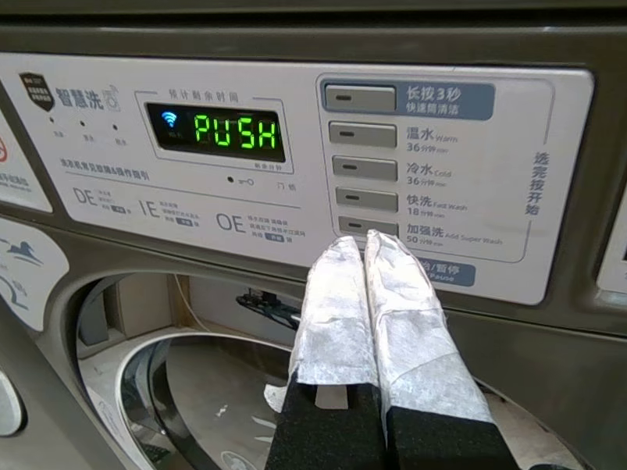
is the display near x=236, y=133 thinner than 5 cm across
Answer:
Yes
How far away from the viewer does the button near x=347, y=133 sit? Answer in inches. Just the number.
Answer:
8.6
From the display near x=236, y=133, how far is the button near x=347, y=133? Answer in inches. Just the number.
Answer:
2.3
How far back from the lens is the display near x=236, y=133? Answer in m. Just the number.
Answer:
0.244
